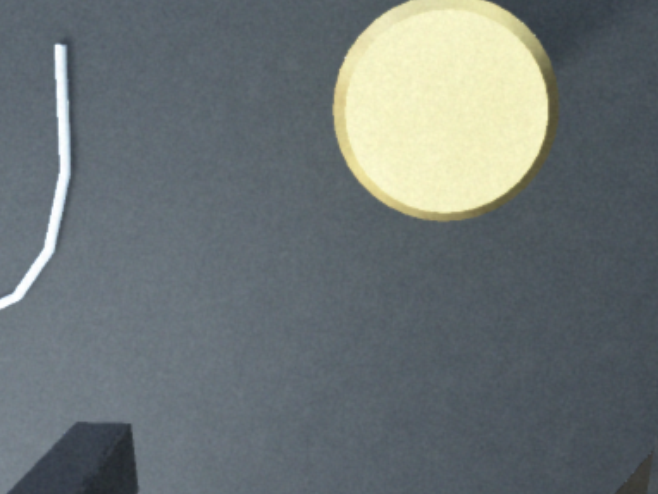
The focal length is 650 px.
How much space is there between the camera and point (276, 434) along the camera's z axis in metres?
0.377

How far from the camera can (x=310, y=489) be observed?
15.22 inches

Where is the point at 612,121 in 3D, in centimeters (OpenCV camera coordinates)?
(13.3, -5.9, 29.0)

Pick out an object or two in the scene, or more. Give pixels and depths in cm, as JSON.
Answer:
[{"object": "can", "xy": [446, 107], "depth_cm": 18.1}]

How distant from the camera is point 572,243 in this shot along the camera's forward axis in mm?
313

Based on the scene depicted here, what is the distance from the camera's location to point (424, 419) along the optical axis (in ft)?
1.181

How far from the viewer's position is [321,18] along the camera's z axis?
0.294 m

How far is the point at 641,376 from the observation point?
0.332 metres

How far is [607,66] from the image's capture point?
0.282 m

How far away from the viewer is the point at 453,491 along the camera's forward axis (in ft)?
1.226
